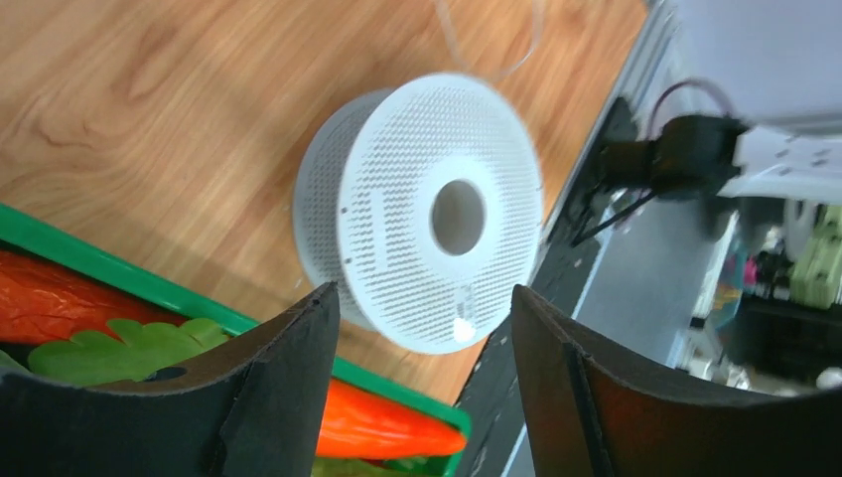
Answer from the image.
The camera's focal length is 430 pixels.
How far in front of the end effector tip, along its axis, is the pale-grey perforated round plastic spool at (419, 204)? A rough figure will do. 0.12 meters
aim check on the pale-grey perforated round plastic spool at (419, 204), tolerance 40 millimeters No
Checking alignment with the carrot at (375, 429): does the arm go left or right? Left
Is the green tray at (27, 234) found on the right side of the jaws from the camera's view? No
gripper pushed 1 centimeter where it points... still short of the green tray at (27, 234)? Yes
